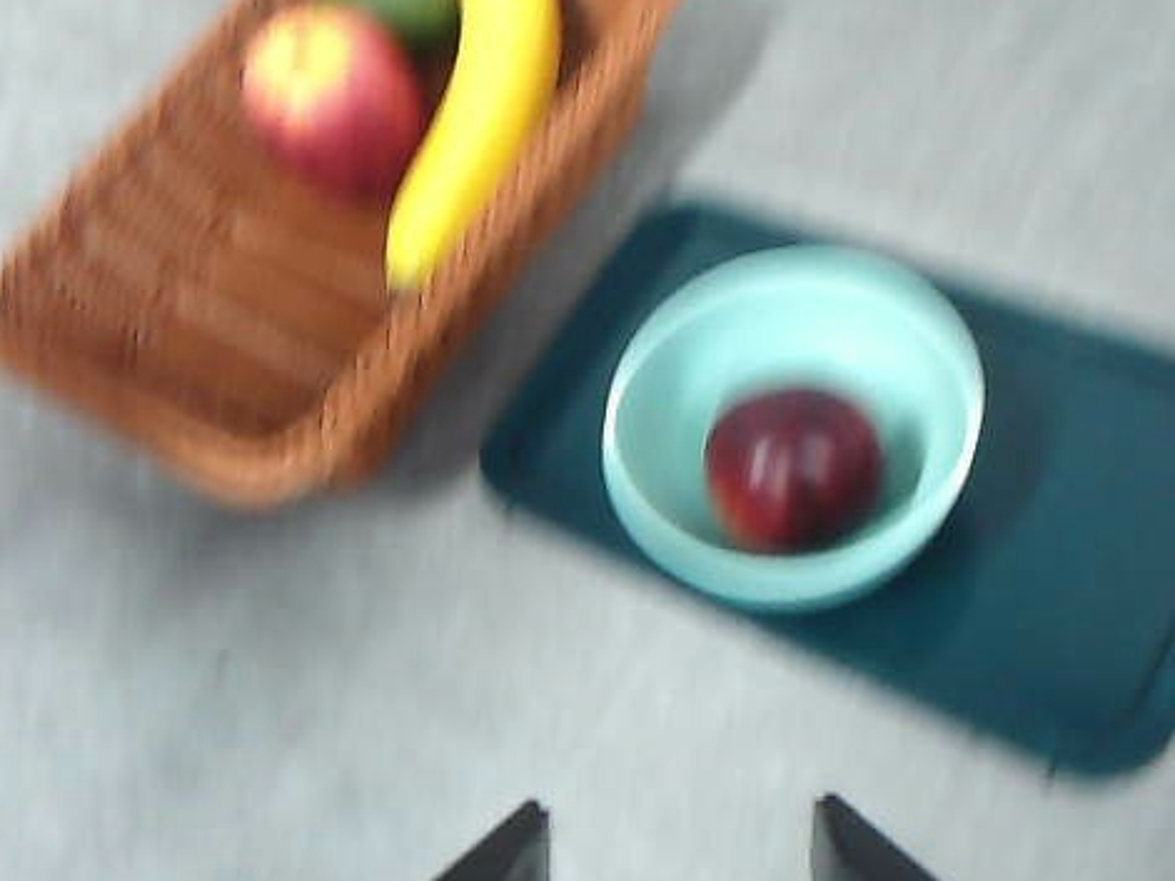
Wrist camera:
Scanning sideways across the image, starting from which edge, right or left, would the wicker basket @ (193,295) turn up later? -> Right
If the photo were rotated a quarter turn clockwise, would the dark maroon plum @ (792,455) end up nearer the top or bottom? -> Bottom
